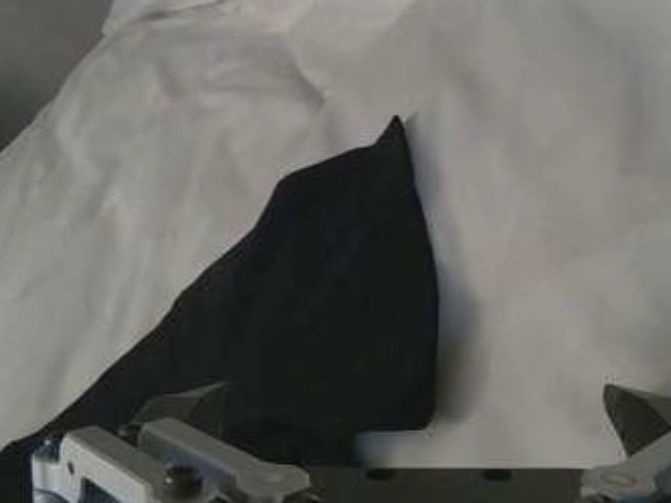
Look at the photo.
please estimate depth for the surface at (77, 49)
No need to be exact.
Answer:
about 132 inches
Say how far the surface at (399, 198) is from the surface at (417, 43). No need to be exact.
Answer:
about 5 inches
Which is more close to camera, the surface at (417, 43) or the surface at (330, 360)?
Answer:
the surface at (330, 360)
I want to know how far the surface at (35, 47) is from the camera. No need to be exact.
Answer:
about 130 inches
